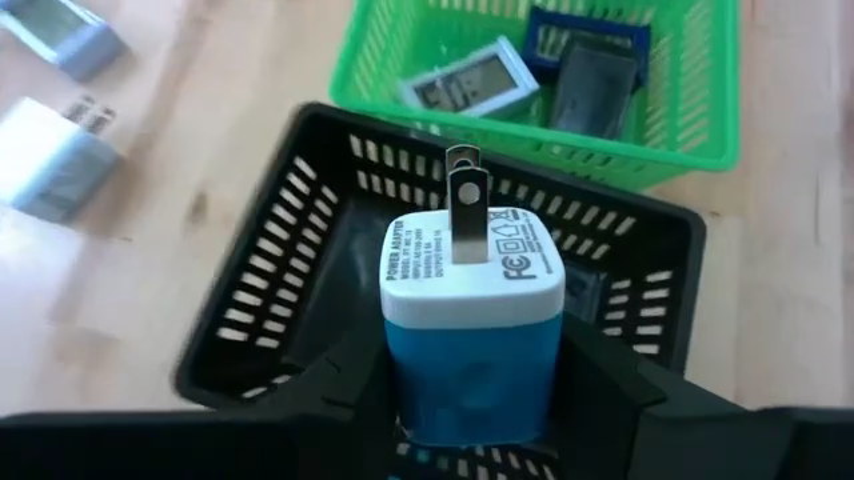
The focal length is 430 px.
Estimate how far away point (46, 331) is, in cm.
19.4
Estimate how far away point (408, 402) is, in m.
0.078
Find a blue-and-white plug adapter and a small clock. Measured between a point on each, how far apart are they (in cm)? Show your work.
Blue-and-white plug adapter: pixel (470, 264), depth: about 7.4 cm
Small clock: pixel (72, 39), depth: about 22.0 cm
Offset in the image plane: about 22.0 cm
Depth offset = 22.0 - 7.4 = 14.6 cm
Distance = sqrt(offset in the image plane^2 + depth offset^2) = sqrt(22.0^2 + 14.6^2) = 26.4 cm
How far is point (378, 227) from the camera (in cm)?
20.3
